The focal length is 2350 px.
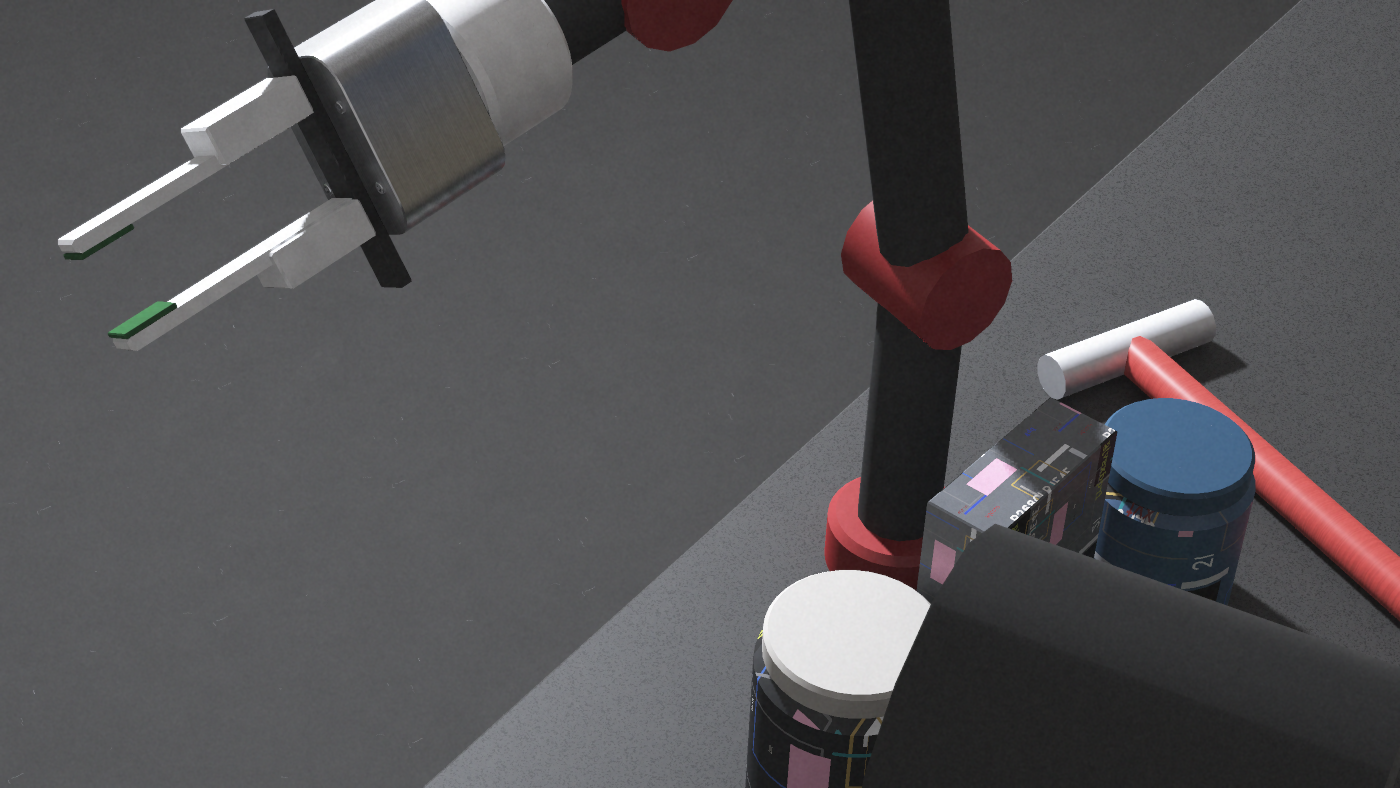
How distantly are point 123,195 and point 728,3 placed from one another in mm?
1969

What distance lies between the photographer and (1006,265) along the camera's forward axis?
43.30 inches

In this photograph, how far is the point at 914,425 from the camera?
1150 mm

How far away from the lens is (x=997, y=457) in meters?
1.056

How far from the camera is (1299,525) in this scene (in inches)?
49.28

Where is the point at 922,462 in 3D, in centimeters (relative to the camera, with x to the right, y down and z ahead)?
(11.1, 3.4, 116.7)

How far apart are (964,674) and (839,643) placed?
45.9cm

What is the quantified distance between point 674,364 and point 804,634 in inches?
61.90

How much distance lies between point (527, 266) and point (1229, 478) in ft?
5.445

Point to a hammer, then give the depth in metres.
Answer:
[1273, 472], 1.267 metres

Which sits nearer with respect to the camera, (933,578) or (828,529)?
(933,578)

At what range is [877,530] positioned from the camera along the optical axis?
1.201 metres

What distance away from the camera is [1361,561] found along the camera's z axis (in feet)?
4.000

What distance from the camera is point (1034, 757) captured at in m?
0.559

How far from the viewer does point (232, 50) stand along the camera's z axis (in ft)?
10.076

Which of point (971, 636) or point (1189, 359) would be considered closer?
point (971, 636)

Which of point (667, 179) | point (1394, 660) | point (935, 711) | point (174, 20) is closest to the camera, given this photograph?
point (935, 711)

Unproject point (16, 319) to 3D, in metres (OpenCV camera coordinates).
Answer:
(-0.764, -0.083, 2.623)
